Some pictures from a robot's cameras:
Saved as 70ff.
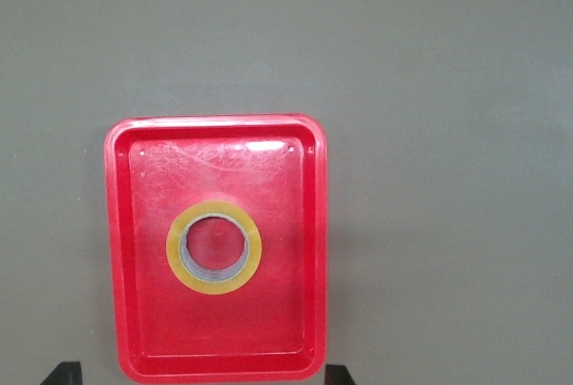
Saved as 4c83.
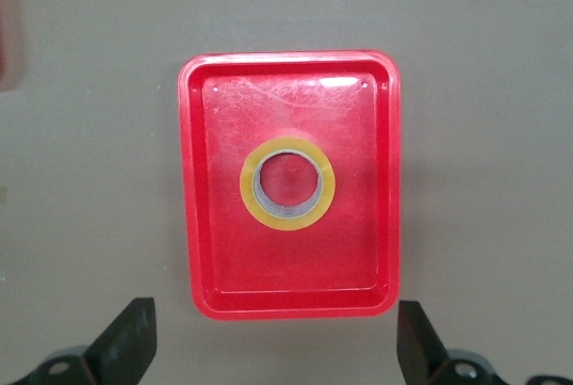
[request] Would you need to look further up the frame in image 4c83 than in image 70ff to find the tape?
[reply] Yes
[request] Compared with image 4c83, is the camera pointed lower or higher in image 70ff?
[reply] Higher
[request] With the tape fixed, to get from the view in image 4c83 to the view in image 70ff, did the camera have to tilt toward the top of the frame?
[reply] Yes
